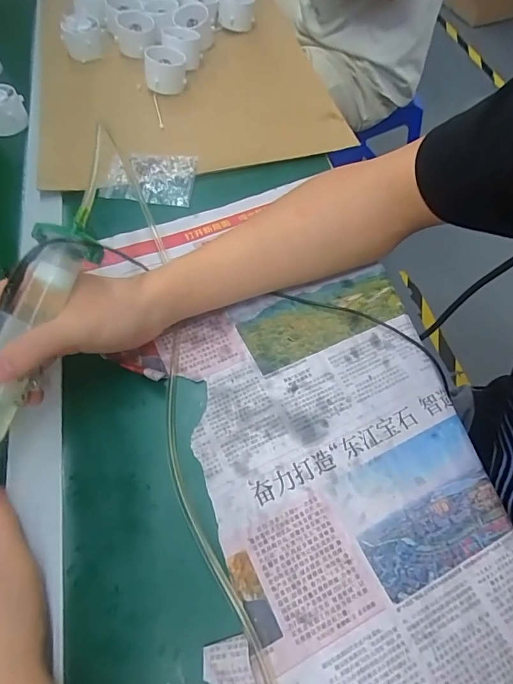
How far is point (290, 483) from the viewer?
31.3cm

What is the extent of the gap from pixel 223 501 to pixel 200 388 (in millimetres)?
92

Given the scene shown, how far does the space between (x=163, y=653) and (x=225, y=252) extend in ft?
0.91

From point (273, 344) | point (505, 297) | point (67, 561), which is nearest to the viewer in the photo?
point (67, 561)

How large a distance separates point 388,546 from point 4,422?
0.888ft

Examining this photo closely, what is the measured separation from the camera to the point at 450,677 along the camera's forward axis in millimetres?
253

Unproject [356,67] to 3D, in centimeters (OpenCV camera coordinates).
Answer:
(20.5, -55.7, 88.8)

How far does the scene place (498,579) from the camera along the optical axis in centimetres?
27.8

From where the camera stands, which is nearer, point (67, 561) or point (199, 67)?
point (67, 561)

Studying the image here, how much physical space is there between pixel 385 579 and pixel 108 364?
10.13 inches

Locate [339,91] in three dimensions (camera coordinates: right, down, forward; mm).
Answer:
(173, -515, 902)

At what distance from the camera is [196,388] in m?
0.35

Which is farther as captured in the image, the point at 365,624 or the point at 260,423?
the point at 260,423

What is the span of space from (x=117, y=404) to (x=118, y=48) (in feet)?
1.74

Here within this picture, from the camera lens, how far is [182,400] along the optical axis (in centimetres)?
35.0

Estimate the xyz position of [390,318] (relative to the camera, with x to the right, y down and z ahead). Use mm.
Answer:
(121, -21, 391)

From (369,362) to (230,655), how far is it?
8.97 inches

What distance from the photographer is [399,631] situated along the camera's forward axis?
0.873ft

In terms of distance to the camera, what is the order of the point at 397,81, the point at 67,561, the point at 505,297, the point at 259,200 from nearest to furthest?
the point at 67,561, the point at 259,200, the point at 397,81, the point at 505,297

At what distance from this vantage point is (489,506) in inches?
11.90

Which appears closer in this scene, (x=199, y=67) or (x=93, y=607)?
(x=93, y=607)

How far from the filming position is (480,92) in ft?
6.49

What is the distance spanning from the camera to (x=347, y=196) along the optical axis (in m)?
0.37
